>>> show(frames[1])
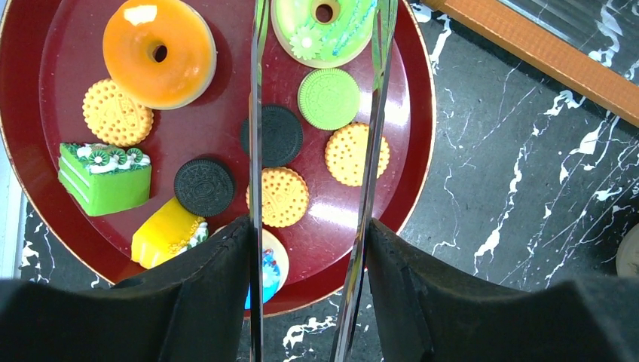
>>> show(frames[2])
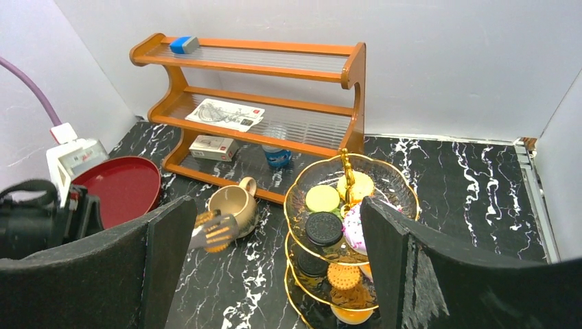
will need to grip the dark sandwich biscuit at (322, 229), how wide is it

About 4.2 centimeters

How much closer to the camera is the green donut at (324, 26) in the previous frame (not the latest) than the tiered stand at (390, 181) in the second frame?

18.6 centimeters

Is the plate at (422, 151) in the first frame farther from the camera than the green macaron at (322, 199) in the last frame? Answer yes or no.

No

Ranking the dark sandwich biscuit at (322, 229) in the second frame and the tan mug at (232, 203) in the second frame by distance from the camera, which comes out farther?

The tan mug

